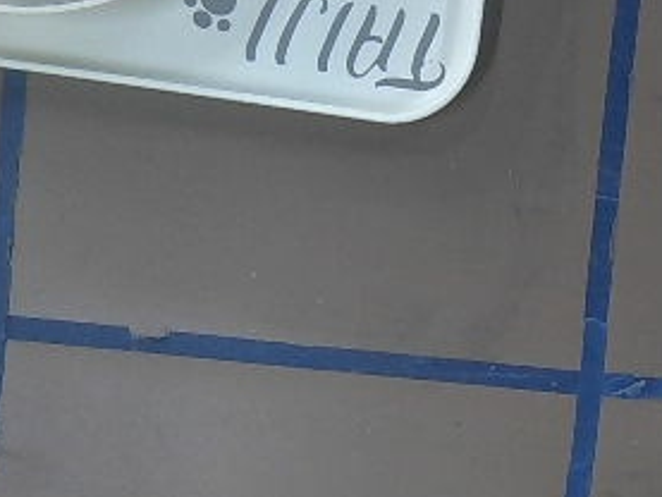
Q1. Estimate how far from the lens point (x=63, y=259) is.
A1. Estimated at 0.48 m.

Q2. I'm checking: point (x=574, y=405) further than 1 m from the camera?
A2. no

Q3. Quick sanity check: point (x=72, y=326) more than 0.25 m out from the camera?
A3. yes

